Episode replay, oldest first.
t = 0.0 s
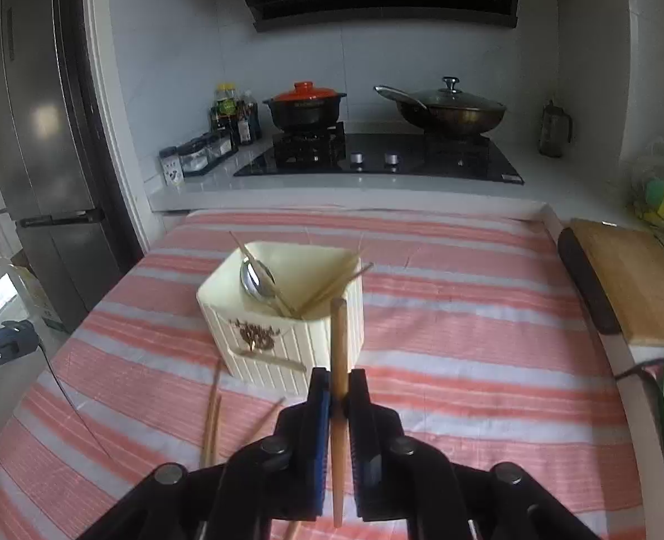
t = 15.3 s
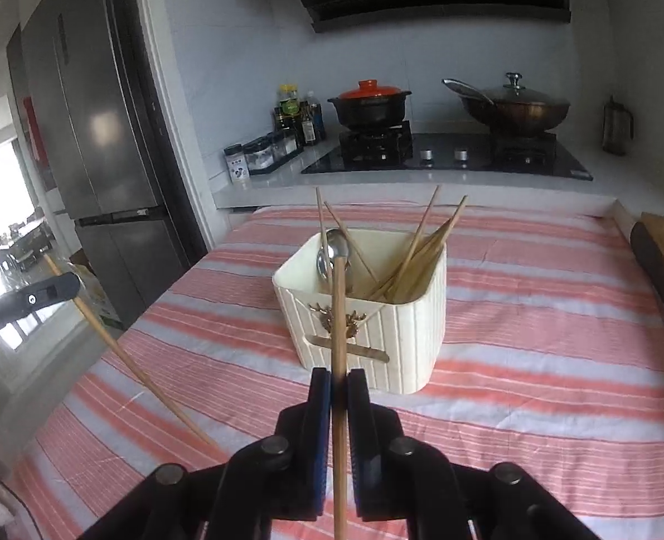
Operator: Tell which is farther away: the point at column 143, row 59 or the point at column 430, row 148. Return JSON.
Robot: {"value": "point at column 430, row 148"}
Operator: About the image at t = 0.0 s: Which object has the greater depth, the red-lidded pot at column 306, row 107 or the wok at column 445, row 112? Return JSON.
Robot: {"value": "red-lidded pot"}
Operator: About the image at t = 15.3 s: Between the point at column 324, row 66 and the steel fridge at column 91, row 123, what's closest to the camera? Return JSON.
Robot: {"value": "steel fridge at column 91, row 123"}
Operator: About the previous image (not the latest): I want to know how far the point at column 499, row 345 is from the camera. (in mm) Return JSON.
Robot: {"value_mm": 409}
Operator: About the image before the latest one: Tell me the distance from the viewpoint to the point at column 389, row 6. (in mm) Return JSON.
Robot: {"value_mm": 852}
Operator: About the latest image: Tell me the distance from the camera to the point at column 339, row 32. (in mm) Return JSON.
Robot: {"value_mm": 1068}
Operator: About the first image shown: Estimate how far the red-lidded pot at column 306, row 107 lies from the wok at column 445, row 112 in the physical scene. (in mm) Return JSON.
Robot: {"value_mm": 381}
